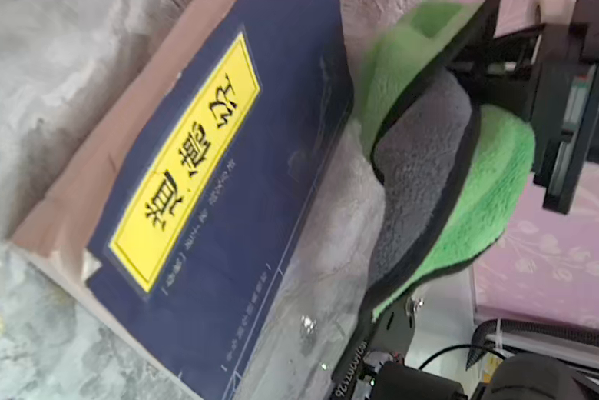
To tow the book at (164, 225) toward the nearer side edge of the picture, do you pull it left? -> Yes.
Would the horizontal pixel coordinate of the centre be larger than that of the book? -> Yes.
